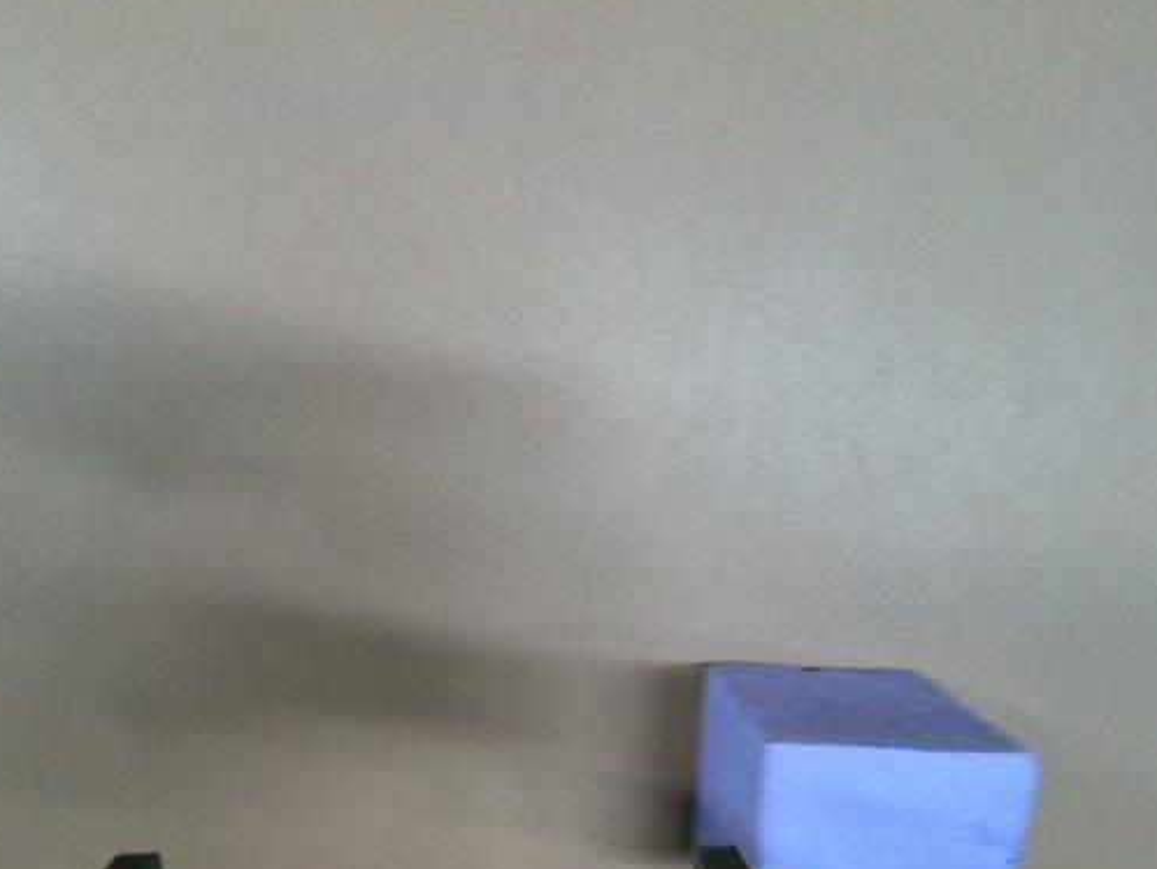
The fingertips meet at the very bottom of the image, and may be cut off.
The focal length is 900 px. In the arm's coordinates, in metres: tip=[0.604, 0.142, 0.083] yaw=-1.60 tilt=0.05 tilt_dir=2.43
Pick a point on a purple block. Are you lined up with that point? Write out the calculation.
Purple block: pixel (874, 807)
Where the gripper would land: (458, 702)
Error right in the image ≈ 0.094 m
Error up in the image ≈ -0.005 m
Image right, in the arm's axes = (cos(yaw), sin(yaw)) = (cos(-1.60), sin(-1.60)) = (-0.029, -1.000)
Image up, in the arm's axes = (-sin(yaw), cos(yaw)) = (1.000, -0.029)
Move = error right × image right + error up × image up = 0.094 × (-0.029, -1.000) + (-0.005) × (1.000, -0.029) = (-0.008, -0.094) m
Goal = tip + move = (0.604, 0.142) + (-0.008, -0.094) = (0.596, 0.048) m
Distance to move = √((-0.008)² + (-0.094)²) = 0.094 m
Lined up (within 0.02 m)? 0.094 ≥ 0.02, so no
